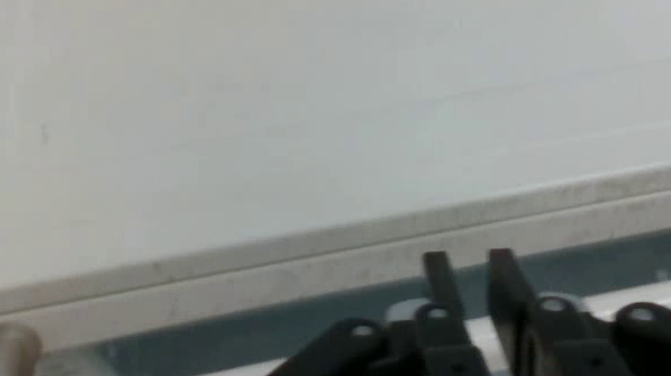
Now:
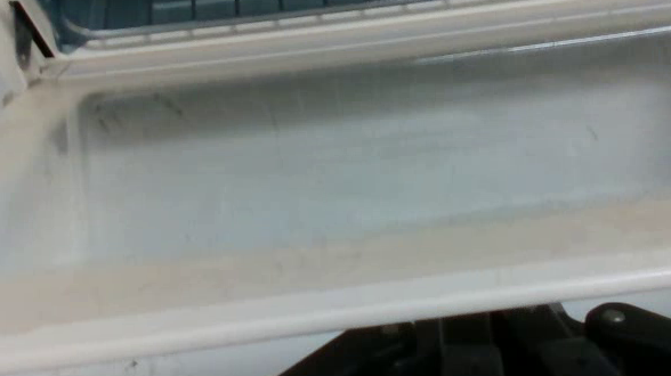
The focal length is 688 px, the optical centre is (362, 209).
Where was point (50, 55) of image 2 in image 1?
out of view
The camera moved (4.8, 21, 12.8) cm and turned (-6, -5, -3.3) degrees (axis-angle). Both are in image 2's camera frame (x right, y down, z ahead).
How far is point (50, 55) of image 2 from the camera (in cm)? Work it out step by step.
In image 1: out of view, so can't triangulate
Depth by eye ≈ 36.4 cm
